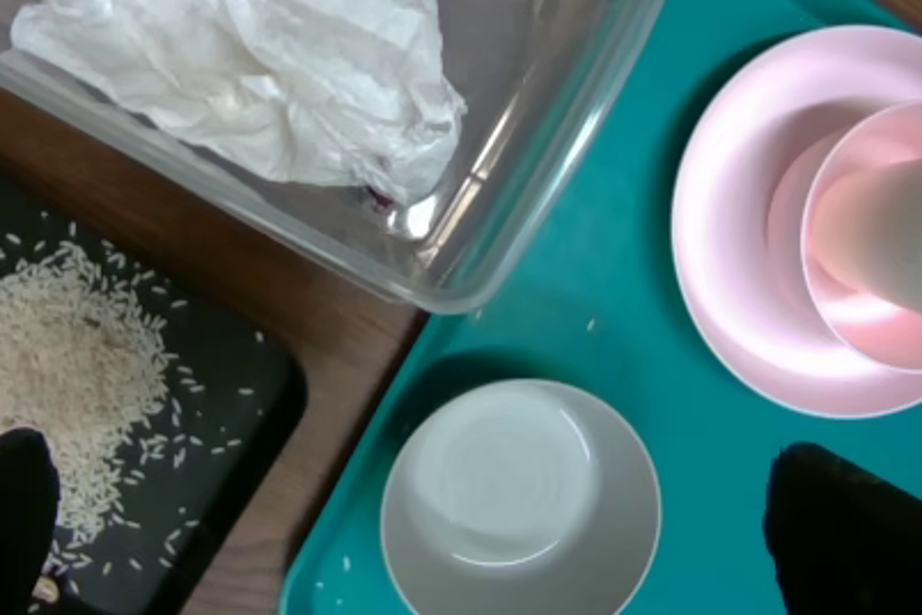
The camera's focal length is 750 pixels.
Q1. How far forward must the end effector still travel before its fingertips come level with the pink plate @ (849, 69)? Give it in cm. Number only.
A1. 28.5

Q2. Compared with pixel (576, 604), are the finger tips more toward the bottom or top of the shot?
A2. top

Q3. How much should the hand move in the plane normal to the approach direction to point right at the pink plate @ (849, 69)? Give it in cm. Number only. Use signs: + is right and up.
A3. +21.3, -2.6

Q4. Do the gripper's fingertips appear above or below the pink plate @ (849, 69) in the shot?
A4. below

